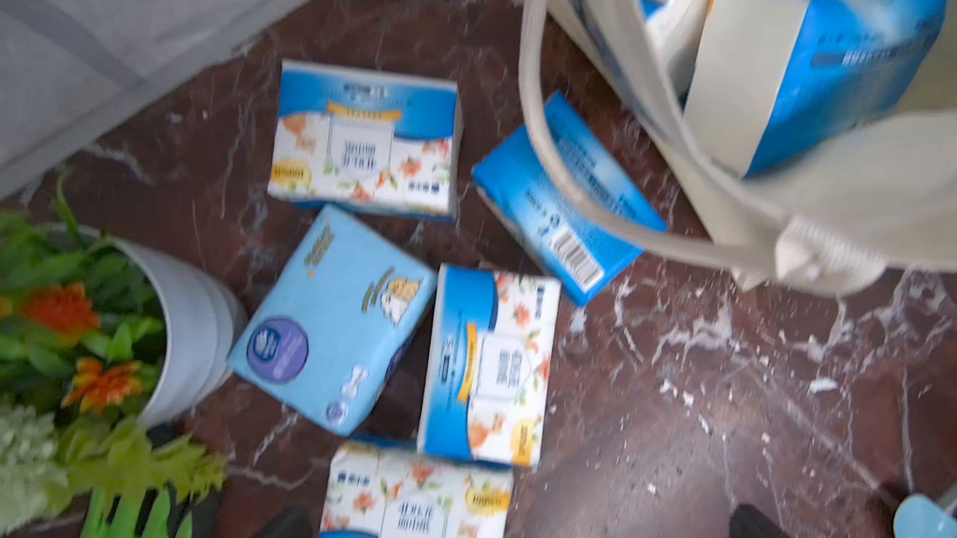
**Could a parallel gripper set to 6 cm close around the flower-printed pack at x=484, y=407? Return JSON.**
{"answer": false}

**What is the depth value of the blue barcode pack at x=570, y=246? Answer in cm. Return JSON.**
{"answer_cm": 31.0}

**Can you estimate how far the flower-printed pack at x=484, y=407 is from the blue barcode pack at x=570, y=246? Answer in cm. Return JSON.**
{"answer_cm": 12.8}

